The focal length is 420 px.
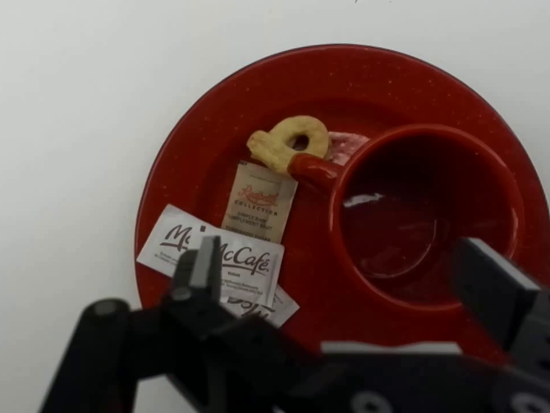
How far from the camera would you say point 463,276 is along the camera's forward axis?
15.5cm

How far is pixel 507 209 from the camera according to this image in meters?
0.200

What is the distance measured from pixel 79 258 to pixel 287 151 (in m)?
0.161

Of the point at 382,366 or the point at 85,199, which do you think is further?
the point at 85,199

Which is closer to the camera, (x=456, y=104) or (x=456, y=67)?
(x=456, y=104)

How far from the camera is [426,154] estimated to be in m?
0.237

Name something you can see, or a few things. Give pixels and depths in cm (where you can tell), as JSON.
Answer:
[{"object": "tan paper sugar packet", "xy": [260, 200], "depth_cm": 28.0}, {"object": "white printed paper sugar packets", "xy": [247, 267], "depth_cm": 26.7}, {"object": "pale ring-shaped biscuit", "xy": [268, 149]}]

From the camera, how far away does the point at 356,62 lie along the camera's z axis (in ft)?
0.885

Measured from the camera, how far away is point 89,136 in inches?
11.47

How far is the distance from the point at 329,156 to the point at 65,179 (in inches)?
7.26

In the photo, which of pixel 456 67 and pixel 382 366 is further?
pixel 456 67

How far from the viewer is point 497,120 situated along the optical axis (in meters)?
0.261

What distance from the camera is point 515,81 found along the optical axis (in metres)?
0.291

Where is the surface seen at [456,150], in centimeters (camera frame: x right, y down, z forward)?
(9.0, -2.8, 21.2)

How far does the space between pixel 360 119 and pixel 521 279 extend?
169 mm

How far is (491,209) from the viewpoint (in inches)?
8.43

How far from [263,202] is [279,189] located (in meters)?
0.014

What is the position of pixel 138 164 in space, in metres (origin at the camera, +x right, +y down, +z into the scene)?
(-0.096, -0.030, 0.290)
